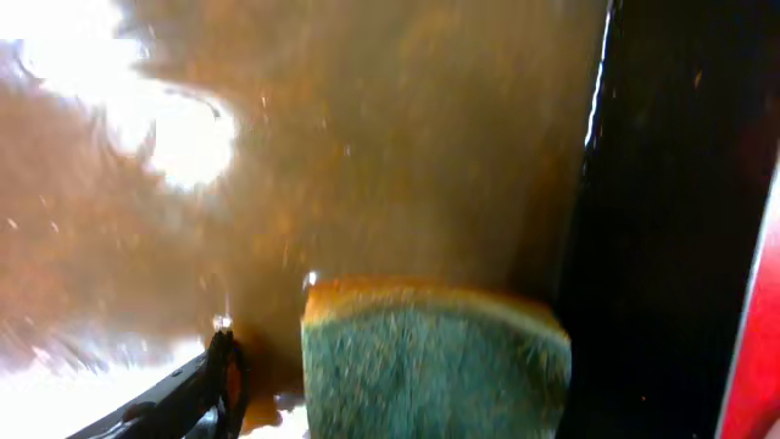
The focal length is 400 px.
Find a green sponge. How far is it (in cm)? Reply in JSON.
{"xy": [433, 360], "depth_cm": 8.4}
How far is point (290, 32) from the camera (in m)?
0.087
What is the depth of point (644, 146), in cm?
8.0
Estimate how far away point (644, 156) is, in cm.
8.0
